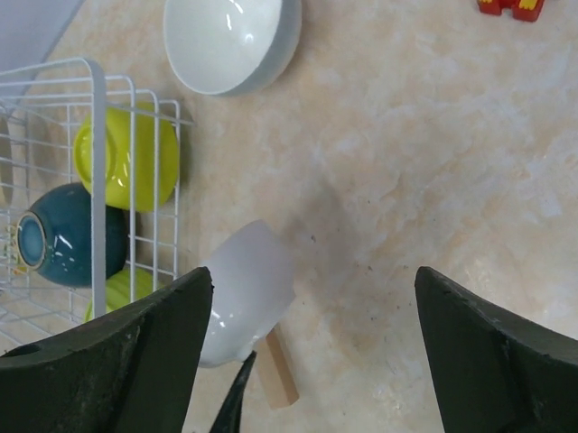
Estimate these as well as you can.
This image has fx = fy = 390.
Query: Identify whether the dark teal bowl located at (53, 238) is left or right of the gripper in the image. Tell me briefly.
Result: Left, that's it.
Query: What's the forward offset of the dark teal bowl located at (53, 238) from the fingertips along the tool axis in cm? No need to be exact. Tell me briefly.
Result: 15 centimeters along the approach axis.
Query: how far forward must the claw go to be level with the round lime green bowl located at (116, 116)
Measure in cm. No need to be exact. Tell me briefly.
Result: Around 22 centimeters forward.
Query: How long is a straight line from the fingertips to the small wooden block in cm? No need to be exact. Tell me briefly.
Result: 24 centimeters, roughly.
